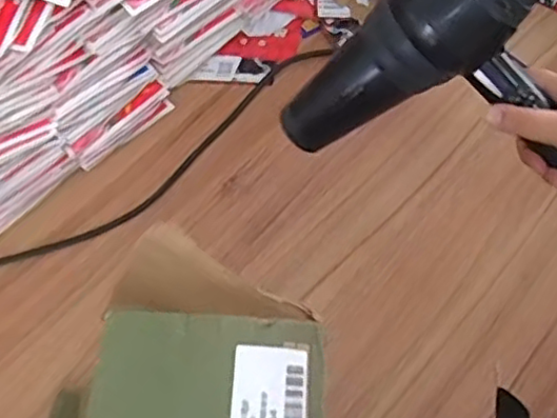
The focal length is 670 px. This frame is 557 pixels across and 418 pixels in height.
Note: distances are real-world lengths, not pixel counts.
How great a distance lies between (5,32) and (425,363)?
1.661 feet

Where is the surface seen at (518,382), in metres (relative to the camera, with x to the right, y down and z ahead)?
(0.251, 0.182, 0.693)

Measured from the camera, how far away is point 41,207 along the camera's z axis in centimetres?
81.1

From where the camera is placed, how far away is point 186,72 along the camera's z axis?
84.6 cm

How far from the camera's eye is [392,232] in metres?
0.742

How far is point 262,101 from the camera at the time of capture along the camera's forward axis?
833mm

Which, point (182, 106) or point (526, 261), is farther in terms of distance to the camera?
point (182, 106)

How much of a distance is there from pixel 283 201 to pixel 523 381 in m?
0.327

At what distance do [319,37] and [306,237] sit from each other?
0.853 feet

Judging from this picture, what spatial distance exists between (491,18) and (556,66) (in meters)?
0.426

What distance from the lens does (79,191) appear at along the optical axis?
81.4 centimetres

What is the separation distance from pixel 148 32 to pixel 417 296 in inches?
15.96

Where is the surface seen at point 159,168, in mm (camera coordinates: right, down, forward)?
(-129, -48, 806)

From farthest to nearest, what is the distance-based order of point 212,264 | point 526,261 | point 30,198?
point 30,198, point 526,261, point 212,264

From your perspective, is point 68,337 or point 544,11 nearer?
point 68,337

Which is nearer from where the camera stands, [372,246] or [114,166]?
[372,246]

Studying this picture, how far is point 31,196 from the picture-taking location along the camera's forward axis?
2.608ft

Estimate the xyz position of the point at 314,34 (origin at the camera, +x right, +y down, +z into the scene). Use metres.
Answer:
(0.046, -0.223, 0.850)

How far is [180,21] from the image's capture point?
76.9 cm

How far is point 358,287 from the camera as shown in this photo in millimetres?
728

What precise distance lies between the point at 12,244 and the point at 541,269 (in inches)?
22.39

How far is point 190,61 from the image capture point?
32.99 inches

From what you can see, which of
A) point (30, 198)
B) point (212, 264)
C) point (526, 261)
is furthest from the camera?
point (30, 198)
